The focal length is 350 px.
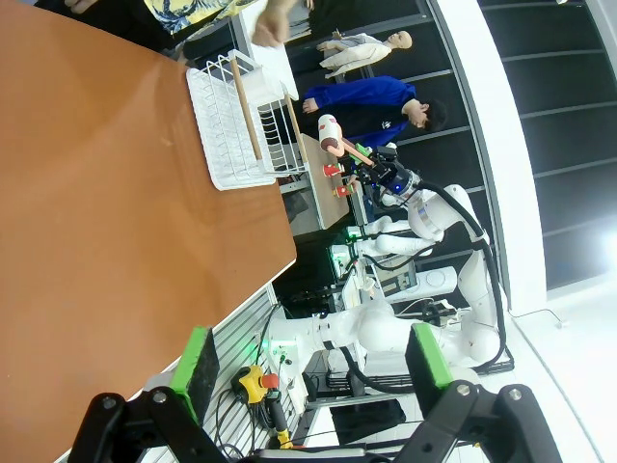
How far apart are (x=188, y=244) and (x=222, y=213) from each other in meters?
0.169

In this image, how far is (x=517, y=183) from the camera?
3280mm

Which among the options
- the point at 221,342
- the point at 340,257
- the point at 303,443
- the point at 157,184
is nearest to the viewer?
the point at 157,184

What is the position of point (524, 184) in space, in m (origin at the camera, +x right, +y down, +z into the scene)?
(2.349, -0.563, 3.262)

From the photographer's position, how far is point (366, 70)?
3.357 meters

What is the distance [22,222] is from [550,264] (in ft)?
14.776

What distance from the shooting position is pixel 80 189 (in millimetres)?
385

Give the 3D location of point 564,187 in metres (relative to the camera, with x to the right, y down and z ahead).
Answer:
(2.924, -0.560, 3.211)

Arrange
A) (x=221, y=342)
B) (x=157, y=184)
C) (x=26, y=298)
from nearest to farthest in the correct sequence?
(x=26, y=298), (x=157, y=184), (x=221, y=342)

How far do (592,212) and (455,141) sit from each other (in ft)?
6.515

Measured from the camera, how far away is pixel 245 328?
94.6 cm

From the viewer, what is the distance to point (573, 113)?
297.1cm

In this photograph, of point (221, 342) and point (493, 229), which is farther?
point (493, 229)

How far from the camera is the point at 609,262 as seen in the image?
10.760 feet

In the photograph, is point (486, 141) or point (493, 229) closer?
point (486, 141)

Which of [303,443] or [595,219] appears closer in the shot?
[303,443]

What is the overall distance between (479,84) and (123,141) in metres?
3.630

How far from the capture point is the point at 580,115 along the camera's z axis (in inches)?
116.19

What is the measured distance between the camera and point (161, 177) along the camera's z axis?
576 millimetres

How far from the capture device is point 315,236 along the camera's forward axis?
2.114m

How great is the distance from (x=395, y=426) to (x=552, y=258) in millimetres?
2812

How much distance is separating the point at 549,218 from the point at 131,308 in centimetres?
417.7

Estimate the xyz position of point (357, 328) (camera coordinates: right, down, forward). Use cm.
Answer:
(13.5, 25.4, 93.9)
